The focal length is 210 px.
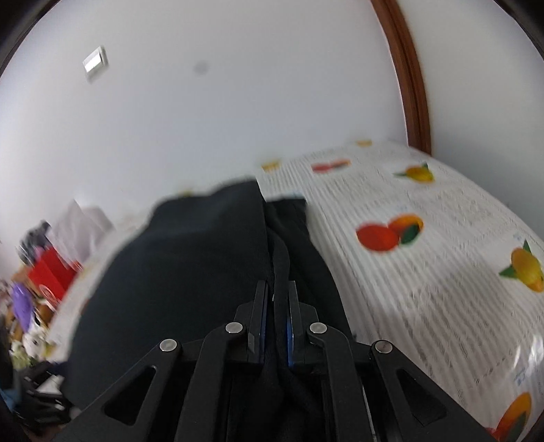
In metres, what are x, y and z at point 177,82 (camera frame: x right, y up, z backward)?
(-0.244, 0.357, -0.419)

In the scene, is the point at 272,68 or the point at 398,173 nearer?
the point at 398,173

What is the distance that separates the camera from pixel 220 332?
73 millimetres

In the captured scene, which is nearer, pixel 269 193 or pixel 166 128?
pixel 269 193

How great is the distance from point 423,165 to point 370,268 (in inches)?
10.93

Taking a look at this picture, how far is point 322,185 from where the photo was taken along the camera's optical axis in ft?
1.150

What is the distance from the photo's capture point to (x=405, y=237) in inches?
7.78

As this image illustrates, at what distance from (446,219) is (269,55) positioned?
50.6cm

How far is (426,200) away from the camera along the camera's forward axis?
9.20 inches

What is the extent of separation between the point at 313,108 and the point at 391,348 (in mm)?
537

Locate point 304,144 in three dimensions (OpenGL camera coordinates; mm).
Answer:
(85, 199, -525)

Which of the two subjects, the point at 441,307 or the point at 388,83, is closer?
the point at 441,307

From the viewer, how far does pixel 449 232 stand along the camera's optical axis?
0.579ft

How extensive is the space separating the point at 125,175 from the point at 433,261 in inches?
28.81

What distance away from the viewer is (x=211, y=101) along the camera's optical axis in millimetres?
457

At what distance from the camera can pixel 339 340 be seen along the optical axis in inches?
2.64

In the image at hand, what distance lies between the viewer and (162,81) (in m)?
0.410
